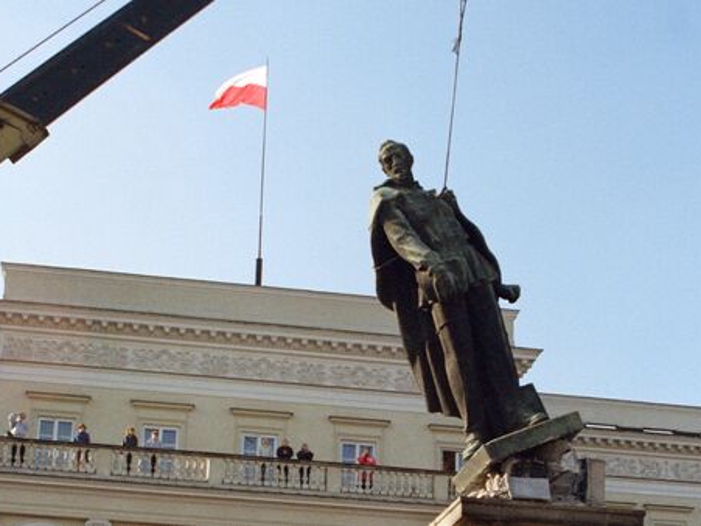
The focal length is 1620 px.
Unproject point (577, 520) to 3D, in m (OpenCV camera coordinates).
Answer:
(0.92, 1.05, 6.58)

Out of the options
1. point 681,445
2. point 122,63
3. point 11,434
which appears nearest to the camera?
point 122,63

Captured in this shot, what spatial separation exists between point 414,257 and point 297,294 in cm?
3615

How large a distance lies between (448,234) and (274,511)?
32.0 meters

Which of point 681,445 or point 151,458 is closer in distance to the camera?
point 151,458

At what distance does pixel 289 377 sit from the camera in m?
42.2

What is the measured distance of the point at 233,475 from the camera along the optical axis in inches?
1532

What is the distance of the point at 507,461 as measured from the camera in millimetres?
6726

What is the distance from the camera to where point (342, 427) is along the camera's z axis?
4228cm

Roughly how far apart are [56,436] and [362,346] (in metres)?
8.20

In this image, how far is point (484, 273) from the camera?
7269mm

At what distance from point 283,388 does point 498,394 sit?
115ft

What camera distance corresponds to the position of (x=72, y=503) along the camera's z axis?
124ft

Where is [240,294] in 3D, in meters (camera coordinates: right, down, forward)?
(-2.93, 0.85, 42.91)

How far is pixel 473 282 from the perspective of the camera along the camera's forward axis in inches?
283

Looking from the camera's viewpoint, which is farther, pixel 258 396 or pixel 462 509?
pixel 258 396

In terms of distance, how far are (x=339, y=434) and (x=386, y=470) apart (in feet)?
9.10

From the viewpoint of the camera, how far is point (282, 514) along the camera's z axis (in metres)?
38.7

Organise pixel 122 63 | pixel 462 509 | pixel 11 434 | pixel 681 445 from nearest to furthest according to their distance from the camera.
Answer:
pixel 462 509 < pixel 122 63 < pixel 11 434 < pixel 681 445

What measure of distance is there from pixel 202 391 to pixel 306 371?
9.16 feet

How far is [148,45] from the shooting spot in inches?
501

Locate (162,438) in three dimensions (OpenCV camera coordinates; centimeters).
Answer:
(-481, 448, 4135)

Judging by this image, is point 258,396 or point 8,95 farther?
point 258,396
